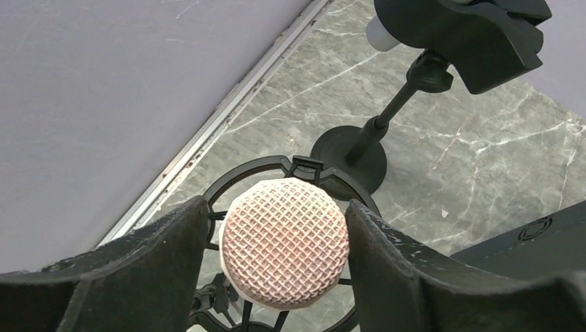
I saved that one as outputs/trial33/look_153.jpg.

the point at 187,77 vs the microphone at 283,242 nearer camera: microphone at 283,242
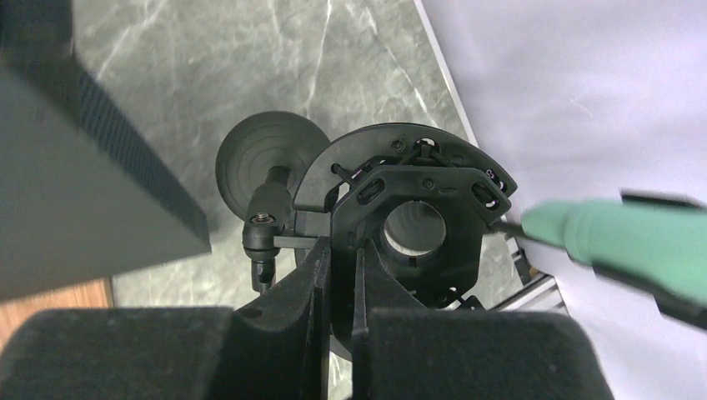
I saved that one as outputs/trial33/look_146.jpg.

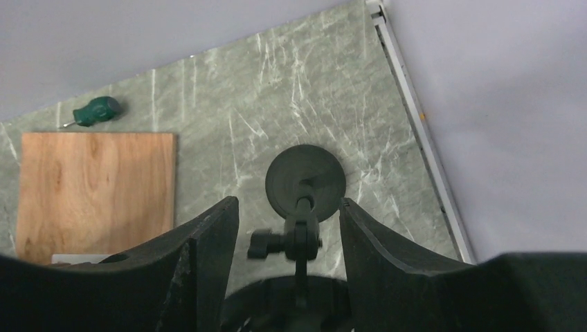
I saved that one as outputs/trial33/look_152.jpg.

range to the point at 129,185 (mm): 422
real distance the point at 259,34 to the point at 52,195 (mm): 376
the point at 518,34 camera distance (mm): 247
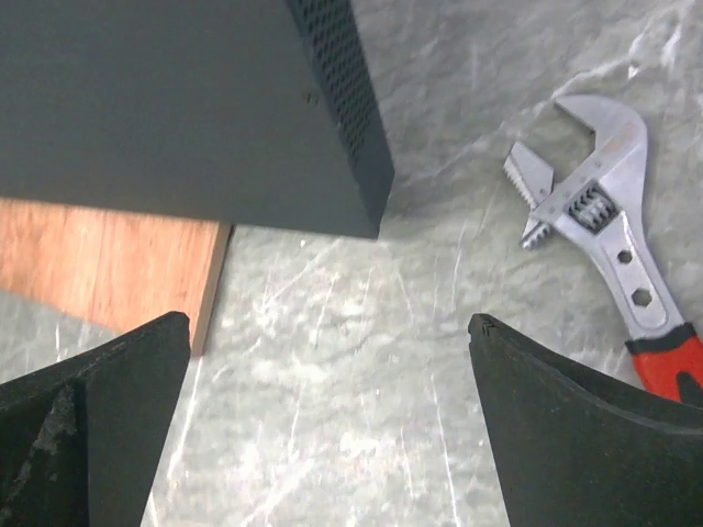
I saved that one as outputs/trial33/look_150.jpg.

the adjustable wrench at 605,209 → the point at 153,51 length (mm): 210
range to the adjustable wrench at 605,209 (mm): 232
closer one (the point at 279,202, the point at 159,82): point at 159,82
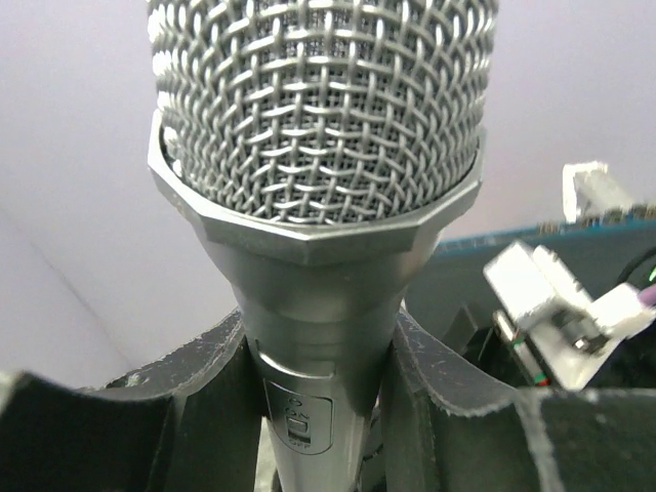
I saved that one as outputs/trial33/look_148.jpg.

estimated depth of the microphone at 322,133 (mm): 57
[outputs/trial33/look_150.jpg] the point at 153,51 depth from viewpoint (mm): 162
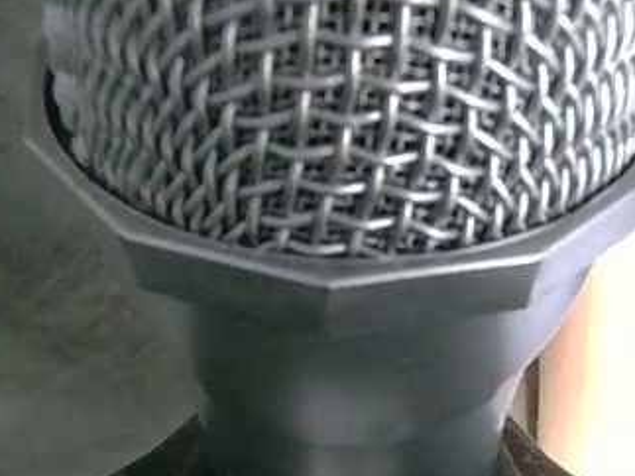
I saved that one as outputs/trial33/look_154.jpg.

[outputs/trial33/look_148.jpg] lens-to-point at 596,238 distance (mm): 405
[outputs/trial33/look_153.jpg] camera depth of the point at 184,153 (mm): 509
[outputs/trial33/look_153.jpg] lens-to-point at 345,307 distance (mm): 453
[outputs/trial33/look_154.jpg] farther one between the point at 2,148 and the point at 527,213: point at 2,148
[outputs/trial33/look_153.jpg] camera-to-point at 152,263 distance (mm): 88
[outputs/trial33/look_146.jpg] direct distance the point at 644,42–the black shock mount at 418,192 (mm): 267
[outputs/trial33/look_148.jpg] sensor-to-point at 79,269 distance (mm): 647
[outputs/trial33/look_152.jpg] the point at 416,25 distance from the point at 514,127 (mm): 197
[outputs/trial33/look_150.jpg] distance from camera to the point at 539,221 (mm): 242
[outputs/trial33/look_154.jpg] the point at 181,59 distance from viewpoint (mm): 63
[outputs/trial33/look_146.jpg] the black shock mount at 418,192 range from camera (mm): 130
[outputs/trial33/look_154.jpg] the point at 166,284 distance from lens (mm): 70
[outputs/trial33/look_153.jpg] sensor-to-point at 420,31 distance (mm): 203
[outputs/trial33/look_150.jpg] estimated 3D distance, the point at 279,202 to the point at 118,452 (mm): 152
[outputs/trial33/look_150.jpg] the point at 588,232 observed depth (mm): 234
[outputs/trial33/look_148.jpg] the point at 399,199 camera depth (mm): 64
